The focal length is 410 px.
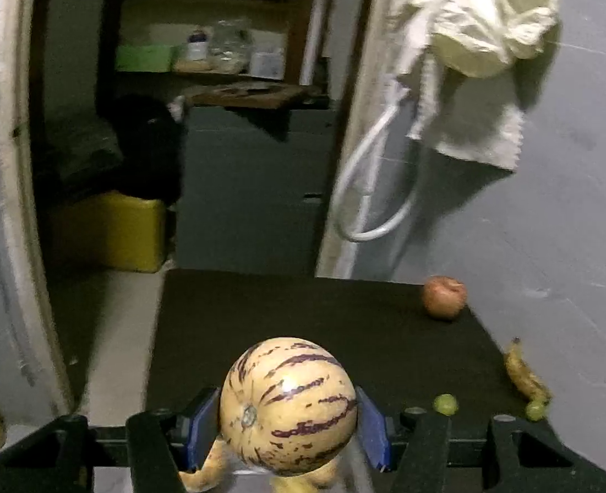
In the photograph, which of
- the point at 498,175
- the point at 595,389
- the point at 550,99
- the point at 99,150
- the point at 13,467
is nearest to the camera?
the point at 13,467

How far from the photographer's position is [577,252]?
428mm

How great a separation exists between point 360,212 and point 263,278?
0.366 meters

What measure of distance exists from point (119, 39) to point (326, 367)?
6.686 ft

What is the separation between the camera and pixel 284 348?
0.136 metres

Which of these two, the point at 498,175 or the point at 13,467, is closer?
the point at 13,467

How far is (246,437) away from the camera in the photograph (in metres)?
0.122

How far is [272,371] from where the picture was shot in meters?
0.128

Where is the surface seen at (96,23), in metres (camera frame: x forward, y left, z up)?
(1.529, 0.935, 1.070)

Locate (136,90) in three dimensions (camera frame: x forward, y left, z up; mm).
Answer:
(1763, 787, 775)

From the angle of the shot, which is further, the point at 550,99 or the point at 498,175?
the point at 498,175

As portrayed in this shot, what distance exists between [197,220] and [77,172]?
647 mm

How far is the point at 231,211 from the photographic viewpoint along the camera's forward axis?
48.31 inches

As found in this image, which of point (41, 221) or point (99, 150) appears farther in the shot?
point (99, 150)

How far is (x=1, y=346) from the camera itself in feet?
2.733

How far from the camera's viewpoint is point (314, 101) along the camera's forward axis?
1.204m

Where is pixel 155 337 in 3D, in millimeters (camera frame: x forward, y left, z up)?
(444, 171, -103)

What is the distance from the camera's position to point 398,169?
32.61 inches

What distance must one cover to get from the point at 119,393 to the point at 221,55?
1567 millimetres

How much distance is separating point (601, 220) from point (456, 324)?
0.275 m

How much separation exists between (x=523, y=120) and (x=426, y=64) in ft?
0.546

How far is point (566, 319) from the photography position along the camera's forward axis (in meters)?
0.436

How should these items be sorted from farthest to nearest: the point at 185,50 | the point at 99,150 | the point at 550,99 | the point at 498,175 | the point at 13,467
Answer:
the point at 185,50 → the point at 99,150 → the point at 498,175 → the point at 550,99 → the point at 13,467
